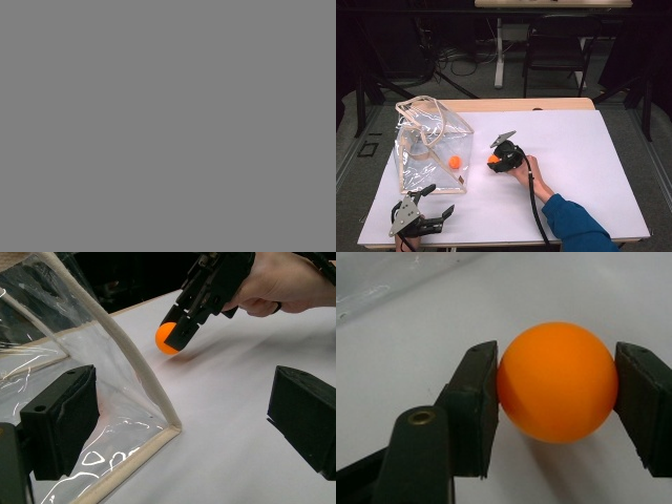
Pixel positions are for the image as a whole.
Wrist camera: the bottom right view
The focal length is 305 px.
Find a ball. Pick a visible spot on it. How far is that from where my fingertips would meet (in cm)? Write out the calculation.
Where the fingertips would meet: at (555, 365), depth ~ 11.2 cm
Ball: at (557, 384), depth ~ 7.5 cm
Forward = object depth - fingertip depth = 7.5 - 11.2 = -3.7 cm
Right of the fingertips ~ -0.2 cm
Down from the fingertips ~ 0.2 cm
Total distance = sqrt(forward**2 + right**2 + down**2) = sqrt((-3.7)**2 + (-0.2)**2 + 0.2**2) = 3.7 cm
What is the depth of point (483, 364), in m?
0.08
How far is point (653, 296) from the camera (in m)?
0.16
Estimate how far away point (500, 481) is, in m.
0.12
